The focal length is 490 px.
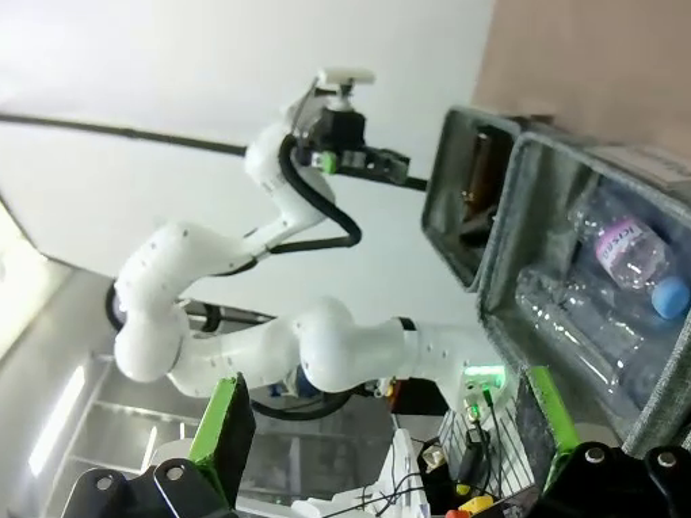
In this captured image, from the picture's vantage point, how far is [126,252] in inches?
64.56

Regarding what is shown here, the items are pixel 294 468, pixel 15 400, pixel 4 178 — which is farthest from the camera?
pixel 294 468

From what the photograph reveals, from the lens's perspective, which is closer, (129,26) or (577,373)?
(577,373)

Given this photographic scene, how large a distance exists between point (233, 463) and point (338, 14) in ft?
3.976

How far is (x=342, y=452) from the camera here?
11.803ft

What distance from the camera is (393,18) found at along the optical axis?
1.141 metres

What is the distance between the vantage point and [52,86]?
1.142m

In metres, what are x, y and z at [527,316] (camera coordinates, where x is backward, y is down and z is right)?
(-0.512, 0.064, 0.200)

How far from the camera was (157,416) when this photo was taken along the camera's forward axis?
3172 millimetres

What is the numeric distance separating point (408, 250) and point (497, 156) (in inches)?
31.73

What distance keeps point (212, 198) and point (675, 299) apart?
1.277 metres

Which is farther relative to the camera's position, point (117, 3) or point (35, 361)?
point (35, 361)

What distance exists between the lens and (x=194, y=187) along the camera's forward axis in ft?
4.469

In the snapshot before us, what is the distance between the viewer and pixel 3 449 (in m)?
2.043

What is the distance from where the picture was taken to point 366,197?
1.373 meters

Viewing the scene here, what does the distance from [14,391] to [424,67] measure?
2587 mm

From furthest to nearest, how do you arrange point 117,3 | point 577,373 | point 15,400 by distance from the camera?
point 15,400 → point 117,3 → point 577,373

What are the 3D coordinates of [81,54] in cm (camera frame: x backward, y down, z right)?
(-111.7, -54.2, -72.0)

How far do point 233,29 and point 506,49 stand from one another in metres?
0.710

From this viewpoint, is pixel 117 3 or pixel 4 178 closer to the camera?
pixel 117 3

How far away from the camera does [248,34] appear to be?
1145 mm

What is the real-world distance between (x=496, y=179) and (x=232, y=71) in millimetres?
796

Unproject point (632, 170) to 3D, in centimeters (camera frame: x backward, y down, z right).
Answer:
(-32.1, -6.6, 21.5)
